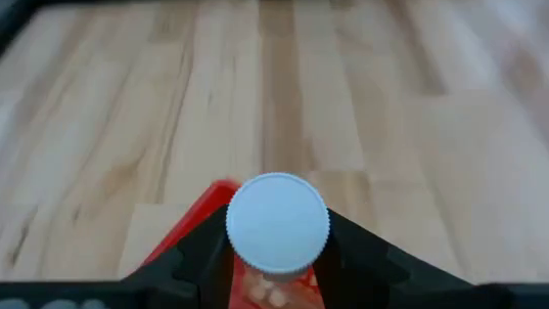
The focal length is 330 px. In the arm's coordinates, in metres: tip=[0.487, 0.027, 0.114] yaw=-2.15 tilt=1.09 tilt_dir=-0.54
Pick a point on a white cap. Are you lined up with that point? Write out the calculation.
White cap: pixel (278, 223)
Going straight down, the gripper lands at: (275, 220)
Gap right in the image: about 0.000 m
Gap up in the image: about -0.015 m
Image right, in the arm's axes = (cos(yaw), sin(yaw)) = (cos(-2.15), sin(-2.15)) = (-0.547, -0.837)
Image up, in the arm's axes = (-sin(yaw), cos(yaw)) = (0.837, -0.547)
Move = gap right * image right + gap up * image up = 0.000 * (-0.547, -0.837) + (-0.015) * (0.837, -0.547) = (-0.013, 0.008) m
Target = tip + move = (0.487, 0.027) + (-0.013, 0.008) = (0.474, 0.035) m
Length of the move = sqrt((-0.013)^2 + 0.008^2) = 0.015 m
Lined up (within 0.02 m)? 0.015 < 0.02, so yes
